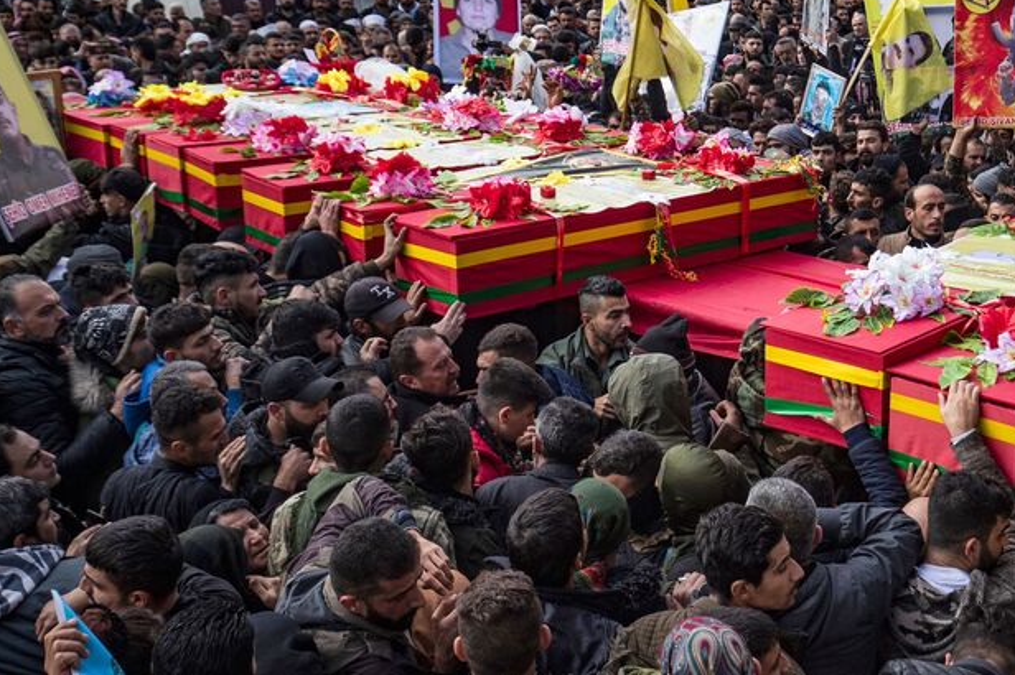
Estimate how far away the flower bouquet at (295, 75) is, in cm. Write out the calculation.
Edges: (276, 72), (319, 72)
True size ≈ 36.0 cm
Size in pixels = 319 - 276 = 43 px
Focal length ≈ 1340 px
Depth = focal length × true size / size in pixels = 1340 × 36.0 / 43 = 1121.9 cm
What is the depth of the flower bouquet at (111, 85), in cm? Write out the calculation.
Edges: (87, 92), (136, 92)
True size ≈ 38.2 cm
Size in pixels = 136 - 87 = 49 px
Depth = focal length × true size / size in pixels = 1340 × 38.2 / 49 = 1044.7 cm
